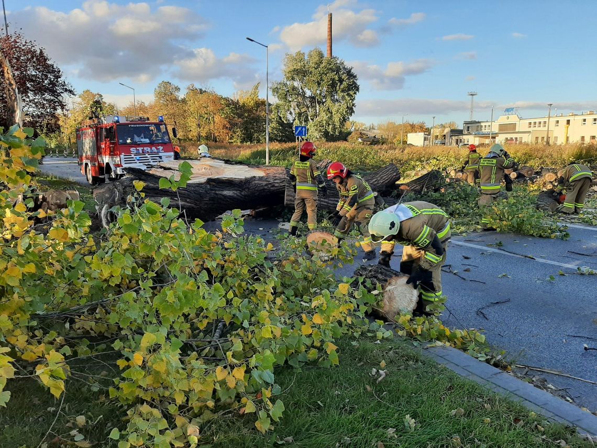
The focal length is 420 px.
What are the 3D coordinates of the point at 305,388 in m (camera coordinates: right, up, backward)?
(0.05, -1.13, -2.87)

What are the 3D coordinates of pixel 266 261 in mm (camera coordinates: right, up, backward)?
(-290, -339, -3760)

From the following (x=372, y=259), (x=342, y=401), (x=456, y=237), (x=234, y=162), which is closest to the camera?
(x=342, y=401)

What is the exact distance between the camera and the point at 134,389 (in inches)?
90.0

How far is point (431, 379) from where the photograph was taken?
2.99 metres

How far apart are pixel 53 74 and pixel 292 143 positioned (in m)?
19.0

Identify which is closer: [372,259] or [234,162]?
[372,259]

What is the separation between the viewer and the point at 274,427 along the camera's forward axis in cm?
243

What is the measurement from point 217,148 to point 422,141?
50535 mm

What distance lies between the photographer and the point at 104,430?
2.42m

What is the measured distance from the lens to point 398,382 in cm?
294

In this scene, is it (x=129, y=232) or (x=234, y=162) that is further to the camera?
(x=234, y=162)

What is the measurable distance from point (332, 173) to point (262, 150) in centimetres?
2364

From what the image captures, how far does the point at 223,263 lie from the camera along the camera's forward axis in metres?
3.42

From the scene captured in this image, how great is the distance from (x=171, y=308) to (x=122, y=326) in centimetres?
40

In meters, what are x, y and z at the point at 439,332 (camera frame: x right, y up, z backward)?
(1.30, -1.00, -3.84)

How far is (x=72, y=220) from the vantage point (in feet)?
8.96

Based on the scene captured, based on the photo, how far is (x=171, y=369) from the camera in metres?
2.04

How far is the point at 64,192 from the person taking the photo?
320 inches

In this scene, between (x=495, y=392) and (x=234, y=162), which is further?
(x=234, y=162)

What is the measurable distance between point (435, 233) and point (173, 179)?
2.65 meters

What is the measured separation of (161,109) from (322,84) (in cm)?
1761

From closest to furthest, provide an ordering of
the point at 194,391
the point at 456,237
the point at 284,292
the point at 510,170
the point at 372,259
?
the point at 194,391, the point at 284,292, the point at 372,259, the point at 456,237, the point at 510,170
